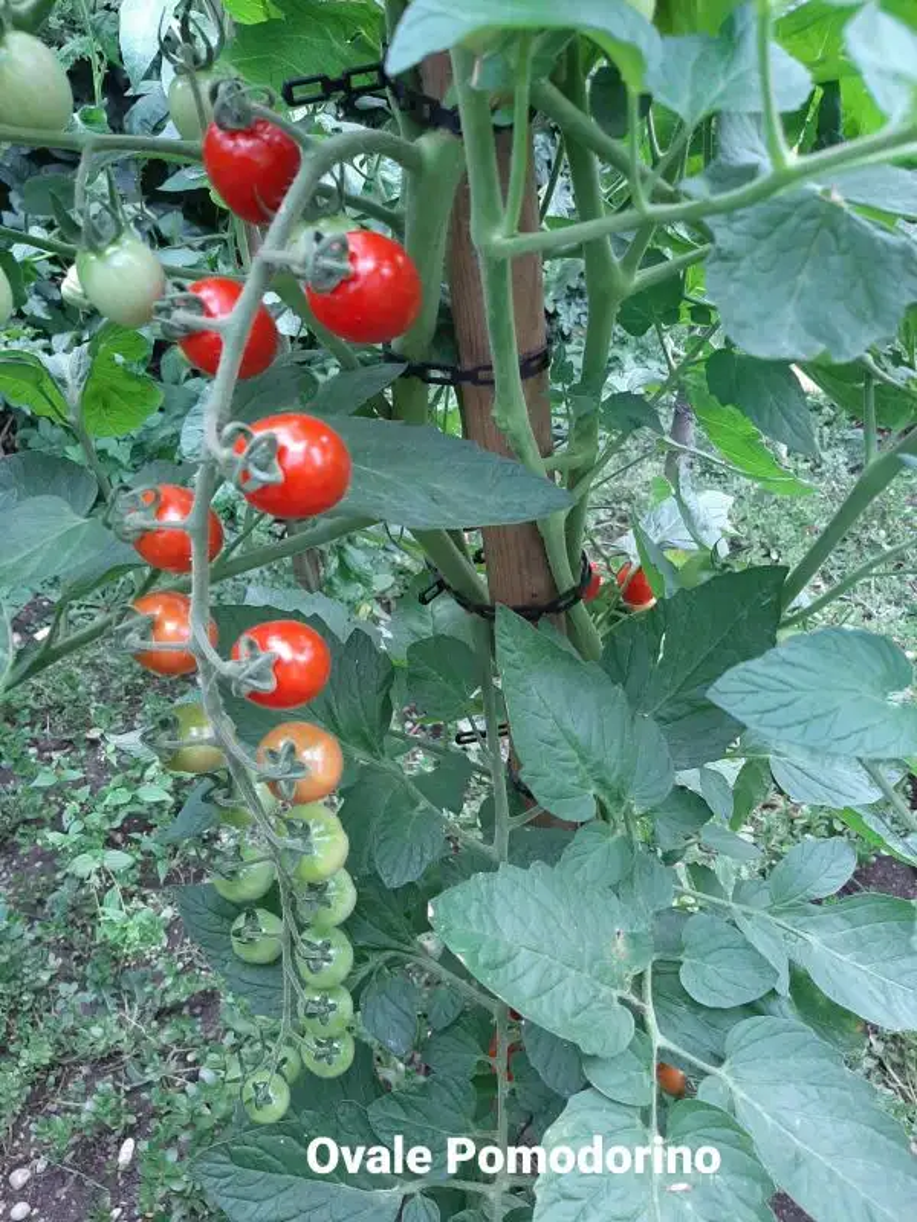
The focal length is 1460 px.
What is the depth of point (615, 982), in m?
0.478
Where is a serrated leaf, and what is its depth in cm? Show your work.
Location: (547, 950)
Edge pixels: (453, 888), (631, 1018)
Size in the image = √((631 - 453)² + (1018 - 888)²) = 220 px
Physical size ≈ 7.1 cm
Distance = focal length · physical size / size in the image = 1460 · 7.1 / 220 = 47.1 cm
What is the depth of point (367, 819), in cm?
55.3
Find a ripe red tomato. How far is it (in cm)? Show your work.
Location: (301, 466)
Edge pixels: (301, 413), (301, 517)
Size in the image = 517 - 413 = 104 px
Physical size ≈ 2.7 cm
Distance = focal length · physical size / size in the image = 1460 · 2.7 / 104 = 37.9 cm
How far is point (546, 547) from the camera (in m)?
0.553
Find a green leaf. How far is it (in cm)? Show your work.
Location: (436, 478)
Edge pixels: (353, 460), (567, 506)
Size in the image = √((567 - 353)² + (506 - 460)²) = 219 px
Physical size ≈ 6.4 cm
Distance = focal length · physical size / size in the image = 1460 · 6.4 / 219 = 42.7 cm
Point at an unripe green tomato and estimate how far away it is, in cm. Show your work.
Location: (123, 280)
Edge pixels: (101, 251), (150, 320)
Size in the image = √((150 - 101)² + (320 - 251)²) = 85 px
Physical size ≈ 2.4 cm
Distance = focal length · physical size / size in the image = 1460 · 2.4 / 85 = 41.2 cm
